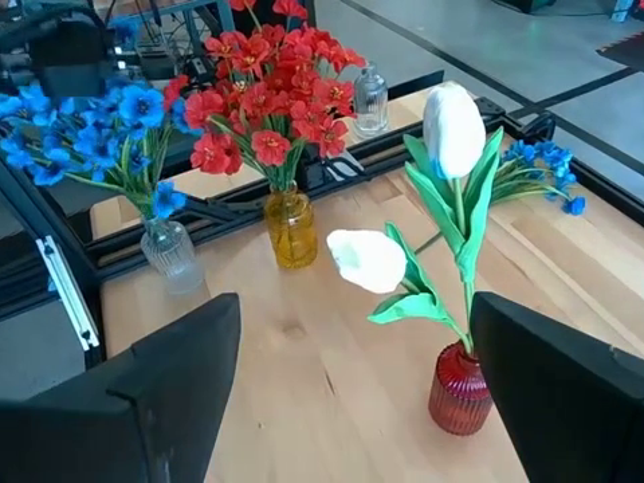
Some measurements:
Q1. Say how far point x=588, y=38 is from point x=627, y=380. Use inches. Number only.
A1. 137.6

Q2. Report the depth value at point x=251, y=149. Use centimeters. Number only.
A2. 39.4

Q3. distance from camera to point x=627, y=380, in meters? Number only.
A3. 0.063

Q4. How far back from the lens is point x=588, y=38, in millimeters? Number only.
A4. 2814

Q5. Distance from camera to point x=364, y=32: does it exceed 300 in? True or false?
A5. false

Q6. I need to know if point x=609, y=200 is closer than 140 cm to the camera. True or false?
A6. true

